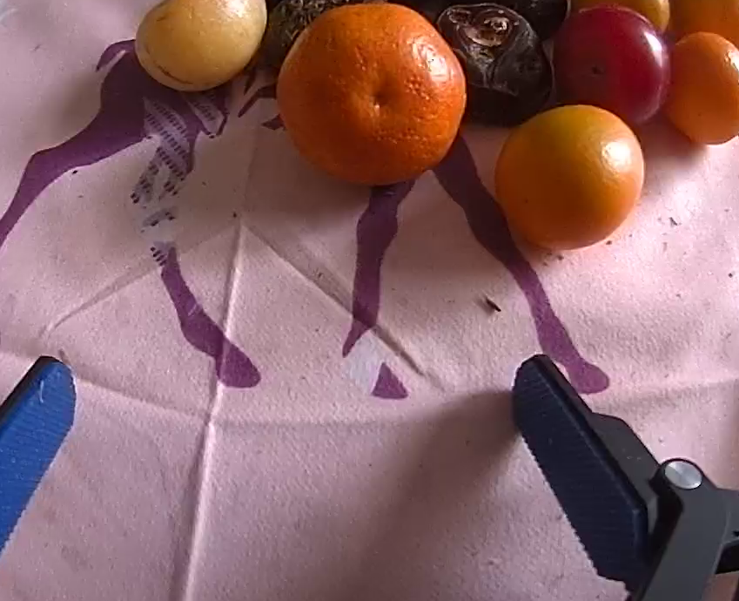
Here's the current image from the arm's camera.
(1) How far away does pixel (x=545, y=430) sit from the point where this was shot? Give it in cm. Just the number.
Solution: 10.3
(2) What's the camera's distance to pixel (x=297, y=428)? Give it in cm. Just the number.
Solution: 11.9
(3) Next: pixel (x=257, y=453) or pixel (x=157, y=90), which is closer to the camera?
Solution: pixel (x=257, y=453)
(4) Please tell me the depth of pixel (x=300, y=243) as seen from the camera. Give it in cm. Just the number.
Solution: 13.8
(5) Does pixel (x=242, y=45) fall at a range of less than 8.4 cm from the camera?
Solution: No.
